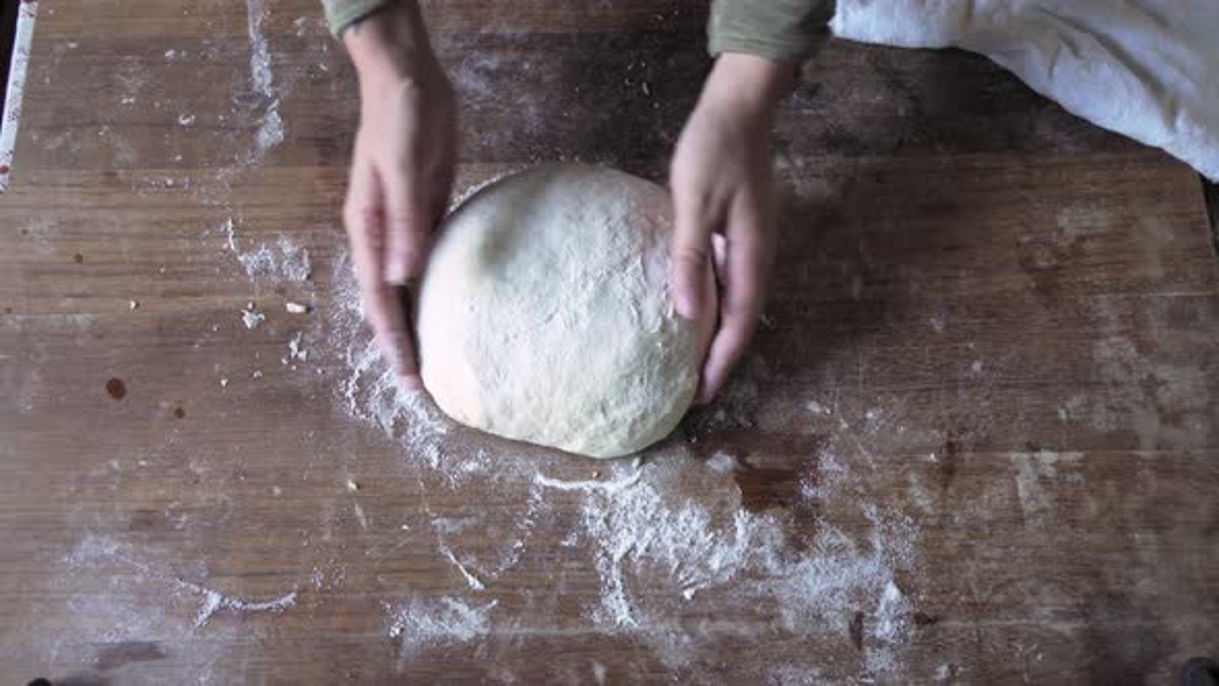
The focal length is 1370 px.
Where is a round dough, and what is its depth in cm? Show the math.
Location: (560, 313)
Opposite edges: (501, 180), (622, 453)
Size in the image = √((622 - 501)² + (453 - 180)²) = 299 px
True size ≈ 22.0 cm
Distance from the camera = focal length × true size / size in the image = 1370 × 22.0 / 299 = 100.8 cm
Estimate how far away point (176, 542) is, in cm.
107.8
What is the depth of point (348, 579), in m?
1.07
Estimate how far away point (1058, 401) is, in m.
1.10
